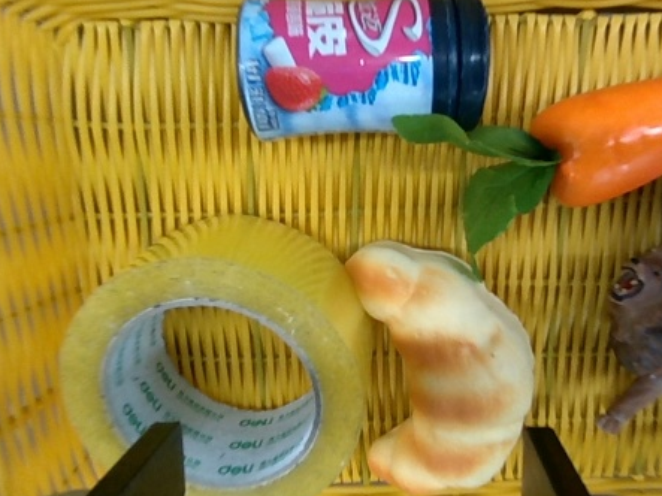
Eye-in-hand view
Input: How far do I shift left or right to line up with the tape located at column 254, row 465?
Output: Left 0.045m.
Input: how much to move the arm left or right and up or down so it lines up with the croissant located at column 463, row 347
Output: Right 0.037m; up 0.009m.
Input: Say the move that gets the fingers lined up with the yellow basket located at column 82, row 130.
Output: Left 0.114m; up 0.091m.
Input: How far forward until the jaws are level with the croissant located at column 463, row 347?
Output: 0.054m.
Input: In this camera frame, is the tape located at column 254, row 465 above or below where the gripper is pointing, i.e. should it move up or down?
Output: Down.
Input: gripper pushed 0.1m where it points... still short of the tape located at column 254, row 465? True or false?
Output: False.
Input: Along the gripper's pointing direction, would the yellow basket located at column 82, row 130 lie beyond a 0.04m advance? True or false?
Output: True.
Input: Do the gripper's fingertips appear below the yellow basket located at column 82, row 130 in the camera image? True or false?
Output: True.
